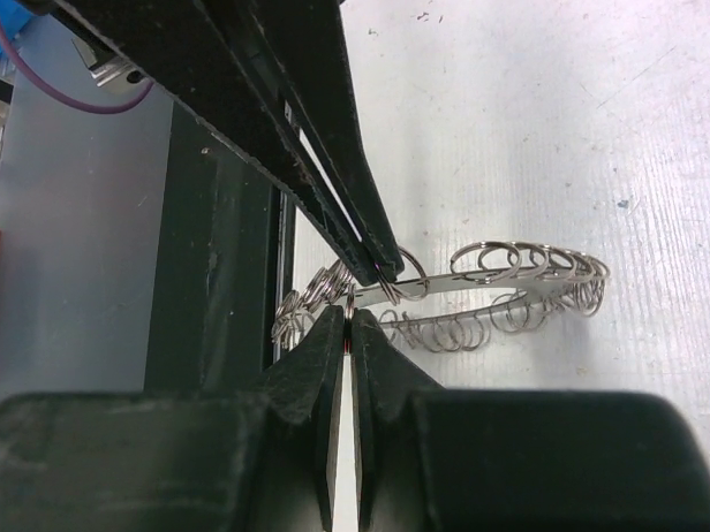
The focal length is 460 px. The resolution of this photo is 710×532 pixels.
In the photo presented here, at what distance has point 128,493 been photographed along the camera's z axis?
2.9cm

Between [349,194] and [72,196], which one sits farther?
[72,196]

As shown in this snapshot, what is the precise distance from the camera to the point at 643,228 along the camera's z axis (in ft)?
0.779

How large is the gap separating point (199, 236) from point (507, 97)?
273 mm

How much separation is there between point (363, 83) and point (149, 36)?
29.4 cm

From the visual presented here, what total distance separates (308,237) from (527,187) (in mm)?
160

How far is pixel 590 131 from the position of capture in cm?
26.0

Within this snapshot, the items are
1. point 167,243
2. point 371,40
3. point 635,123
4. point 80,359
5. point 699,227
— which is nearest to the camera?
point 699,227

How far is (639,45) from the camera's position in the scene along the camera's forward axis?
0.839 feet

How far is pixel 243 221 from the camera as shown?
381mm

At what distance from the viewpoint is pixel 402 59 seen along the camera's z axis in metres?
0.334

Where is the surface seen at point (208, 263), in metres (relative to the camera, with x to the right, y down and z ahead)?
(-0.126, -0.003, 0.390)

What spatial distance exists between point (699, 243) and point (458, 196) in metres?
0.130

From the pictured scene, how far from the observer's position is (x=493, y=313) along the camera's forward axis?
0.876ft

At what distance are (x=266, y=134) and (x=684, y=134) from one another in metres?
0.244

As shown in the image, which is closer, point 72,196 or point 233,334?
point 233,334

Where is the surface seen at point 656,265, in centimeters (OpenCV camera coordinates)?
(15.5, 0.0, 23.1)

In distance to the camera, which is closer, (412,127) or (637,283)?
(637,283)

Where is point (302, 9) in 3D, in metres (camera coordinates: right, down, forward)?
(-0.010, -0.047, 0.081)

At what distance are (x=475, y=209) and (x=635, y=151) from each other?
0.092 metres

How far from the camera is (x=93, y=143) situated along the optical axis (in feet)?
1.717

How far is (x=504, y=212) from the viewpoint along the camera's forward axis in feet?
0.904

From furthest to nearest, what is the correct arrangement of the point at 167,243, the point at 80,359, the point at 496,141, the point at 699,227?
the point at 80,359 → the point at 167,243 → the point at 496,141 → the point at 699,227
